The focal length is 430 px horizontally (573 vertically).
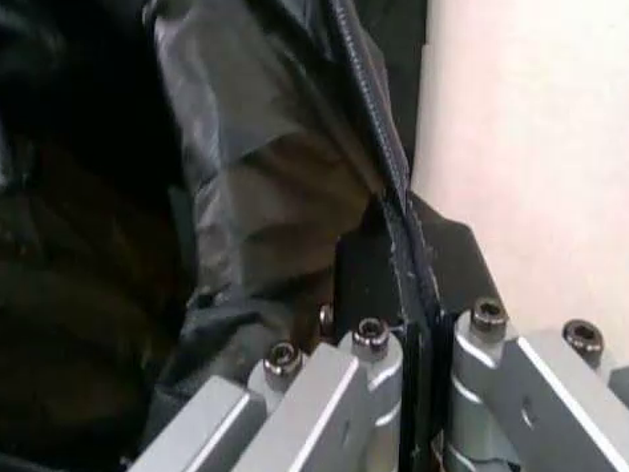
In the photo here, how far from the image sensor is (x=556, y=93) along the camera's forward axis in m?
0.307

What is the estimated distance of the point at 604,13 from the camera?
0.274 m

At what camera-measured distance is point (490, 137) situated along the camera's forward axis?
0.341 m

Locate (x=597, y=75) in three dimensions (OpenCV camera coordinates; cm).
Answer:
(20.2, -8.6, 29.2)

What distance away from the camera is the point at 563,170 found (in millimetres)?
331

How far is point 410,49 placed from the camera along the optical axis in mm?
307

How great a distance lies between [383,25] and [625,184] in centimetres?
21.0

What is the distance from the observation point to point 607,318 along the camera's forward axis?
1.237ft

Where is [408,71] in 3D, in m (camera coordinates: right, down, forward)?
(0.069, -0.091, 0.312)

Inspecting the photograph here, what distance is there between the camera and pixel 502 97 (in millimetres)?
323

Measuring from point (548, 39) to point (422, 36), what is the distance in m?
0.090

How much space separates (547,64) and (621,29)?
0.048m

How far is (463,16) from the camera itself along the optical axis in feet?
1.010

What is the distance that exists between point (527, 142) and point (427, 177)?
8.5cm

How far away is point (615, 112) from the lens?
29.9cm

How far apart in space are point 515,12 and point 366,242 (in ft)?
0.809

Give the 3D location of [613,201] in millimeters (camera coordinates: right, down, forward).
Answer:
(239, -20, 328)
